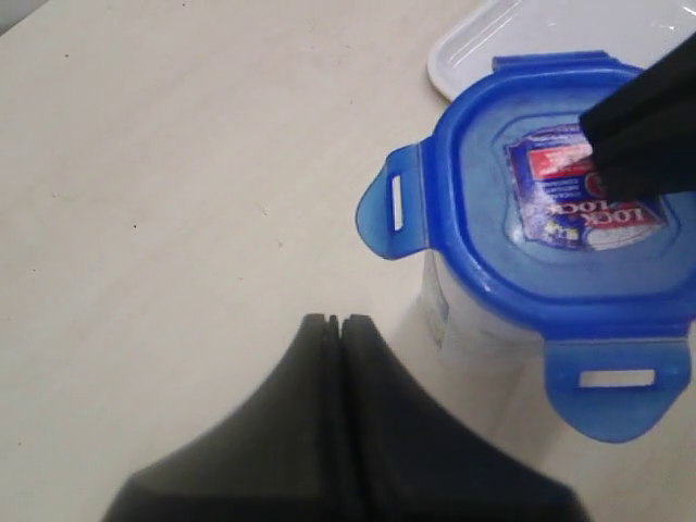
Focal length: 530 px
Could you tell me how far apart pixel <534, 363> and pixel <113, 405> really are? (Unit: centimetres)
approximately 24.0 centimetres
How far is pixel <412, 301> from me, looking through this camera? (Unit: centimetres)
approximately 31.4 centimetres
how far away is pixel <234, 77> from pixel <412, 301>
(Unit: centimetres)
approximately 20.9 centimetres
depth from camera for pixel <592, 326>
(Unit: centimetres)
approximately 13.5 centimetres
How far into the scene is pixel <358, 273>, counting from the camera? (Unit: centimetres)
approximately 32.4 centimetres
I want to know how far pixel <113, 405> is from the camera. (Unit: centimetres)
approximately 31.2 centimetres
